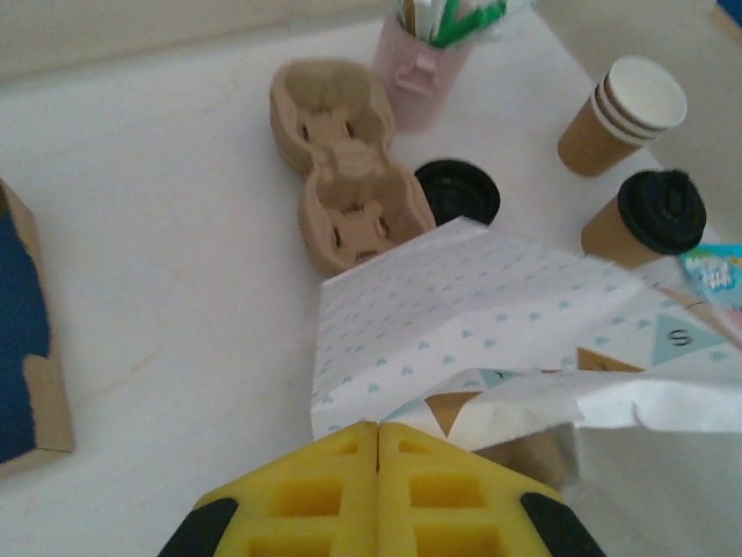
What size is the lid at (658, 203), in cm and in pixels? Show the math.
Actual size ≈ 8.3 cm
Edge pixels: (643, 172), (683, 252)
Size in the image = √((683 - 643)² + (252 - 172)²) = 89 px
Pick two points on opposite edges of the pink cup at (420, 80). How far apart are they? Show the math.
Actual size ≈ 8.1 cm
Edge pixels: (373, 64), (448, 90)
Size in the image = √((448 - 373)² + (90 - 64)²) = 79 px
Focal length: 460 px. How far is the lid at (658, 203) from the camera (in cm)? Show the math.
Depth = focal length × actual size / size in the image = 460 × 8.3 / 89 = 42.9 cm
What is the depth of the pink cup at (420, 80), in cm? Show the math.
Depth = focal length × actual size / size in the image = 460 × 8.1 / 79 = 47.2 cm
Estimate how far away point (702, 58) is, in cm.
57.0
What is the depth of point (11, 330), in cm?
32.7
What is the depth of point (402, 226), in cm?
40.2
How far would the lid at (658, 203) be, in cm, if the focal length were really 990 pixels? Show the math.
Depth = focal length × actual size / size in the image = 990 × 8.3 / 89 = 92.3 cm
